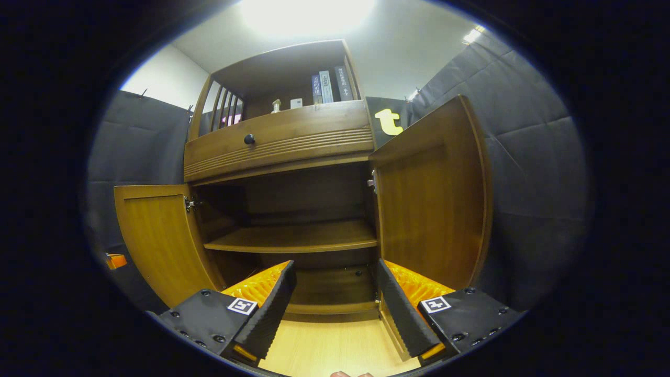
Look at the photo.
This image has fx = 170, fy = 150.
Looking through the camera, pixel (350, 140) is about 34 centimetres away.
In this image, the depth of pixel (310, 231) is roughly 57 centimetres.
The actual distance between pixel (233, 144) and pixel (452, 199) is close to 45 centimetres.
From the viewpoint of this photo, pixel (452, 199) is 11 centimetres away.
The range from the camera to pixel (348, 132) is 34 centimetres.
Between pixel (233, 144) and pixel (338, 184), the one more in the foreground is pixel (233, 144).
The z-distance from the camera to pixel (247, 283) is 9 centimetres.
